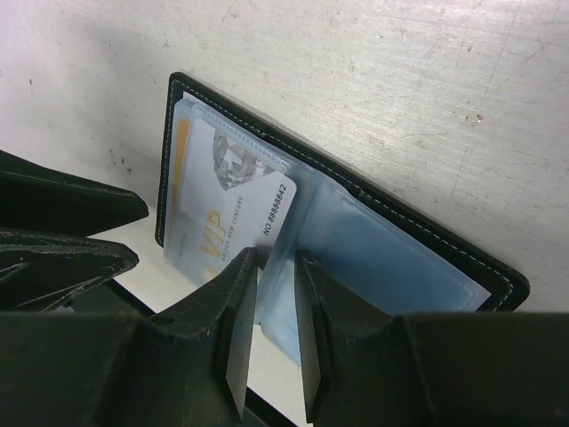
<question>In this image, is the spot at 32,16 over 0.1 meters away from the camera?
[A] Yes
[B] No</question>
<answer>[A] Yes</answer>
